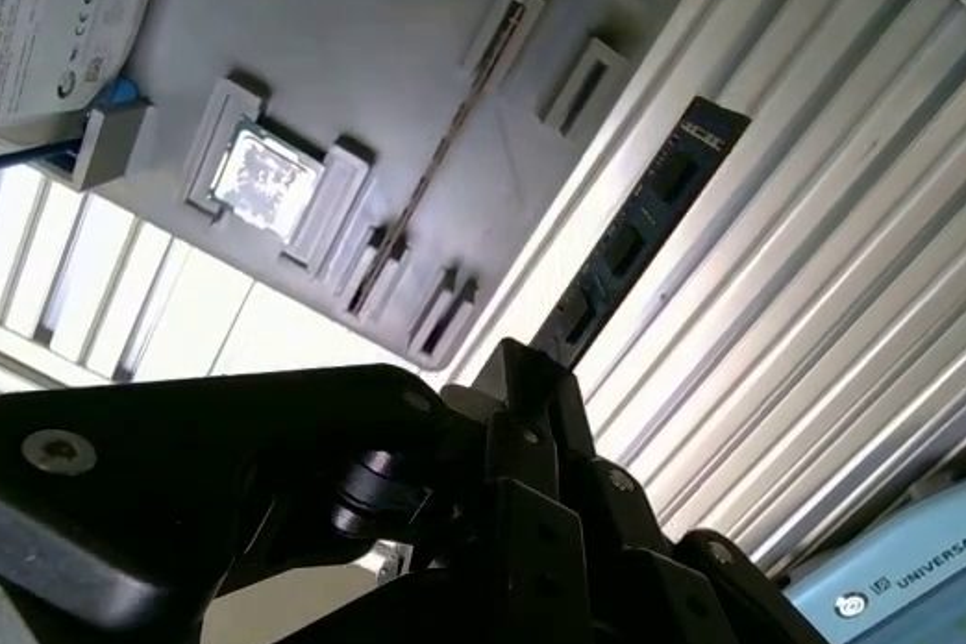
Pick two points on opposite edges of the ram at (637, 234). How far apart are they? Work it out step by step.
Actual size: about 5.7 cm
Edge pixels: (555, 358), (722, 108)
Size in pixels = sqrt((722 - 555)^2 + (358 - 108)^2) = 301 px
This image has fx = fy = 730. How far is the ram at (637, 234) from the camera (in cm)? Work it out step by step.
Depth = focal length * actual size / size in pixels = 730 * 5.7 / 301 = 13.8 cm
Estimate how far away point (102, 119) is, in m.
0.260
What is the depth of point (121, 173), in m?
0.300
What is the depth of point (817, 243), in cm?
32.3
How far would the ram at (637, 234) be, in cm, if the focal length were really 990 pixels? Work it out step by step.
Depth = focal length * actual size / size in pixels = 990 * 5.7 / 301 = 18.7 cm
